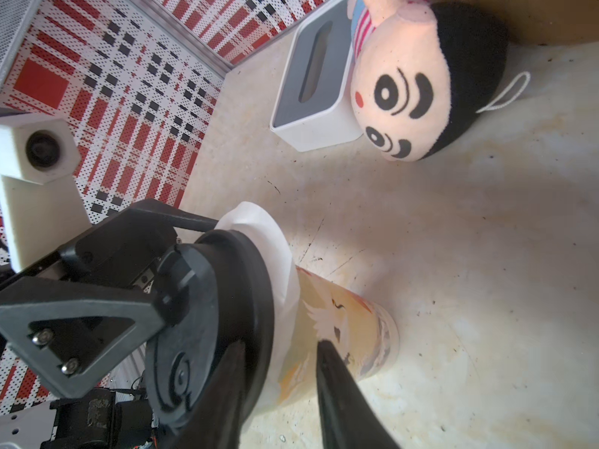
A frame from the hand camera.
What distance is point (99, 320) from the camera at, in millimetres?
Around 139 mm.
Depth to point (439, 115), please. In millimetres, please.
Around 194 mm.
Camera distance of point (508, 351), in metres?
Around 0.183 m.
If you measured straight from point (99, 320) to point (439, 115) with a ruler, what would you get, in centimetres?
Around 26.1 cm.
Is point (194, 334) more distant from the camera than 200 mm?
Nope.
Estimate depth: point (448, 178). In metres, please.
Around 0.240 m.
